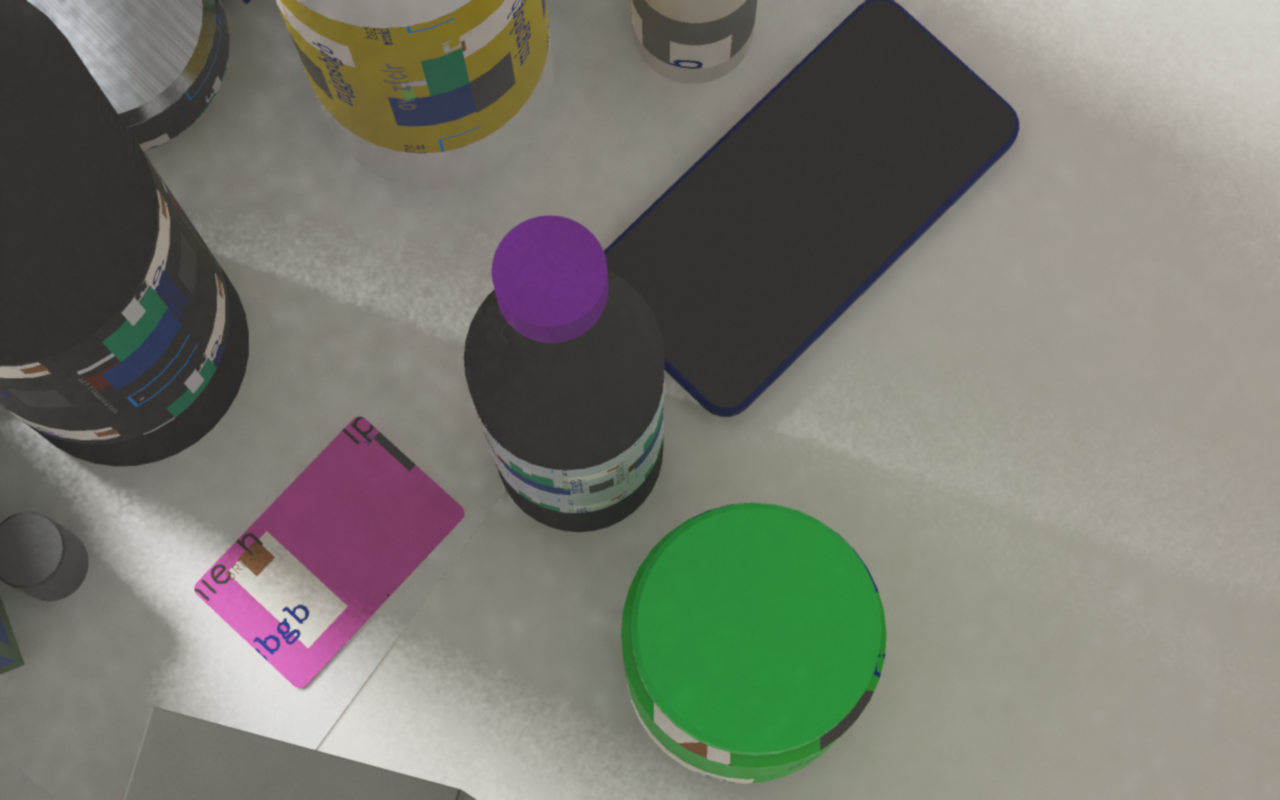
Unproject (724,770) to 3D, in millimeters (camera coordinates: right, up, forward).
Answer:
(27, -118, 724)

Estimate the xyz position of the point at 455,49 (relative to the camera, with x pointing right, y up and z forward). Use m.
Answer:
(-0.058, 0.110, 0.711)

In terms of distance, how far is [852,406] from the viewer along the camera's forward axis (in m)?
0.815

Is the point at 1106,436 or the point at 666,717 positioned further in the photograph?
the point at 1106,436

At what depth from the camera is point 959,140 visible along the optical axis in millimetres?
828

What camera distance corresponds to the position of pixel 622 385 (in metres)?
0.654

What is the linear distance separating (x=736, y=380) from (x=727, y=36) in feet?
0.401

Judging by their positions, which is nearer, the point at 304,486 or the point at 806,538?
the point at 806,538

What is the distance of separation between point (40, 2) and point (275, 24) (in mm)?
86

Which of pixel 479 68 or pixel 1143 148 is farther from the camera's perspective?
pixel 1143 148

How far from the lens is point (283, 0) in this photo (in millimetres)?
700

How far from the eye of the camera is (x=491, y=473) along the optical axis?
81.0 cm

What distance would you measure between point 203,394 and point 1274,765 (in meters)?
0.392

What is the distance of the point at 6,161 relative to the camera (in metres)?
0.570

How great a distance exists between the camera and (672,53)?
2.678ft

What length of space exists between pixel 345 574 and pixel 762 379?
0.163m

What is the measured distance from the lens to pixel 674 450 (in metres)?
0.812

